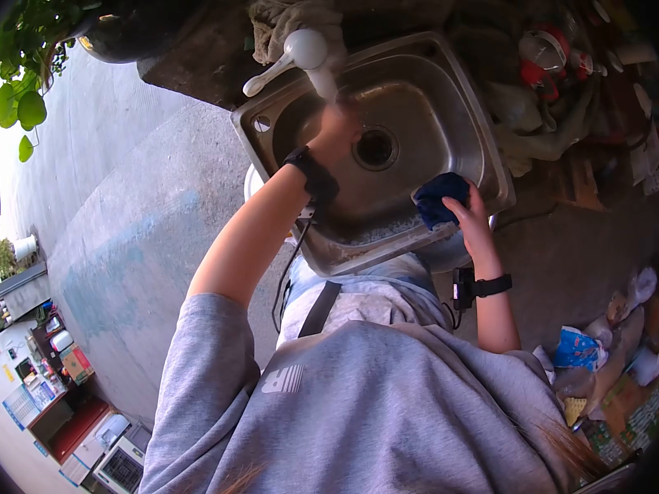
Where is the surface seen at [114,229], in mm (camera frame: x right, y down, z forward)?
(-1834, -144, 1591)

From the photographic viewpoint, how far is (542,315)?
1416mm

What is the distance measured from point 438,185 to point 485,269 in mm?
148

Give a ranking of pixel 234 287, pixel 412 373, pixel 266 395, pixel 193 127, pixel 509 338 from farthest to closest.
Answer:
pixel 193 127 → pixel 509 338 → pixel 234 287 → pixel 412 373 → pixel 266 395

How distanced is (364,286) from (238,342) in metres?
0.319

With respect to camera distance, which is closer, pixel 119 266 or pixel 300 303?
pixel 300 303

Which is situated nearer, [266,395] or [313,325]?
[266,395]

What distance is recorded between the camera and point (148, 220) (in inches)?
58.72

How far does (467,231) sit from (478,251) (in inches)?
1.38

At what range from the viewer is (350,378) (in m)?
0.200

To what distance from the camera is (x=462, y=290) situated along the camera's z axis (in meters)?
0.359

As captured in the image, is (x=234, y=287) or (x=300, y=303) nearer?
(x=234, y=287)

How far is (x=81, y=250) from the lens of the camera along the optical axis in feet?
6.011

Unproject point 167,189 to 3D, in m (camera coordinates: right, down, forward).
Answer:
(-1.090, -0.390, 1.426)

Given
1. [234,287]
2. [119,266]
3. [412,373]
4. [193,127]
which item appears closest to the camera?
[412,373]

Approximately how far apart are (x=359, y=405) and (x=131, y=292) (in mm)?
2330

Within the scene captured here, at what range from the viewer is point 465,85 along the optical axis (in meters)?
0.347

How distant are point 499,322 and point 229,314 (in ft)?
1.152

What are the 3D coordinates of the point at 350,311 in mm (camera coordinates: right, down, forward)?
(35, 103, 399)

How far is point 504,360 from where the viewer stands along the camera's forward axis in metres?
0.199

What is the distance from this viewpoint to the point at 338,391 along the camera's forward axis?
0.623 feet

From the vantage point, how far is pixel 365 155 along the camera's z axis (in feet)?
1.900

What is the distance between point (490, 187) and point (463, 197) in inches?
5.24
